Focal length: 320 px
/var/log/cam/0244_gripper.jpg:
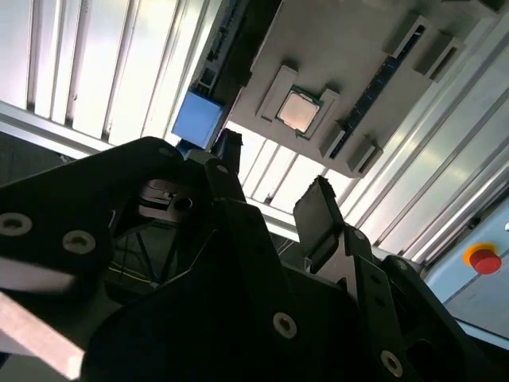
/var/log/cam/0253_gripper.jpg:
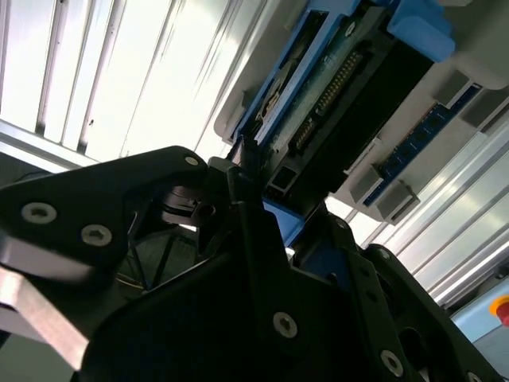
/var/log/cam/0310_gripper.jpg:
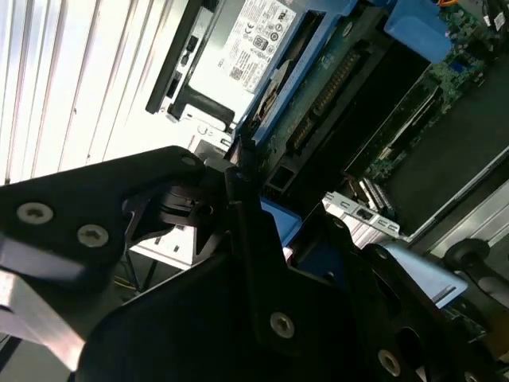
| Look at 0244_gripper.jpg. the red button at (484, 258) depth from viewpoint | 360 mm. |
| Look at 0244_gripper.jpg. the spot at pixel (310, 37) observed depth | 281 mm. |
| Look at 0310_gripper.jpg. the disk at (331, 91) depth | 111 mm. |
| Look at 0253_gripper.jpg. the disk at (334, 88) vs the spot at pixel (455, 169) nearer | The disk at (334, 88). |
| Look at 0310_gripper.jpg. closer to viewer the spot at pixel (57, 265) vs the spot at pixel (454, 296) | The spot at pixel (57, 265). |
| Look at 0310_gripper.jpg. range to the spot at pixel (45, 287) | 62 mm. |
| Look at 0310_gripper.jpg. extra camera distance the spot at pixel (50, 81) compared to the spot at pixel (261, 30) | 184 mm. |
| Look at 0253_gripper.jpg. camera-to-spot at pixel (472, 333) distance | 391 mm. |
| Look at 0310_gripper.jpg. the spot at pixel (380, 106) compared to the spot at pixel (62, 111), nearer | The spot at pixel (380, 106). |
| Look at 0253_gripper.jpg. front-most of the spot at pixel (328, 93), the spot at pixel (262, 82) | The spot at pixel (328, 93). |
